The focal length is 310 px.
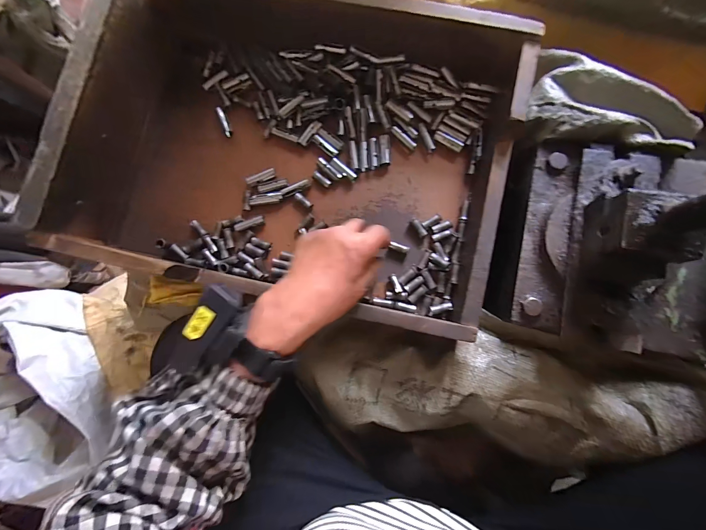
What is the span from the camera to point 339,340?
0.388 metres

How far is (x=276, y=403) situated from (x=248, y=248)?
19.2cm

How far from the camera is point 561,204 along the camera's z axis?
0.338 m

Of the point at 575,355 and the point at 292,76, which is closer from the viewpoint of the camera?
the point at 575,355

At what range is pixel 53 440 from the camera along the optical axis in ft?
2.011

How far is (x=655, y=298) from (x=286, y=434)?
1.412 ft

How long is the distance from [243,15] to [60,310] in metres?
0.576

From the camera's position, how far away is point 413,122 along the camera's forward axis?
0.393 m

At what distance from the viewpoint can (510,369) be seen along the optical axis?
0.349 meters

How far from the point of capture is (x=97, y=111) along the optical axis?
32.8 centimetres

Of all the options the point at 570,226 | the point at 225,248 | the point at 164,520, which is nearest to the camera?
the point at 164,520

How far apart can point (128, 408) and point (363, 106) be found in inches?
15.51

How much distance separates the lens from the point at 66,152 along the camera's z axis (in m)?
0.307

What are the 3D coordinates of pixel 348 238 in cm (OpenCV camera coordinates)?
(-0.4, -2.3, 27.7)

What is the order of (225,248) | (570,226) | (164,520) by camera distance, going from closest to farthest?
(164,520), (570,226), (225,248)

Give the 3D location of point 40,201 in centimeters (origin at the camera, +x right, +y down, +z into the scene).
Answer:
(-30.0, -6.1, 30.0)

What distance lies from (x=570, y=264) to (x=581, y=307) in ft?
0.147

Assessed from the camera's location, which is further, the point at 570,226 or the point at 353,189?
the point at 353,189

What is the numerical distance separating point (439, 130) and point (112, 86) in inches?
14.62

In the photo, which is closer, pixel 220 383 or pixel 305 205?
pixel 220 383

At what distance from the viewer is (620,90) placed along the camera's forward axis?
1.110ft

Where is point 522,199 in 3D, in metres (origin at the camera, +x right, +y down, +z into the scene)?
(0.198, -0.077, 0.364)

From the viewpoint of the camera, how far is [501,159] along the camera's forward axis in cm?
33.4
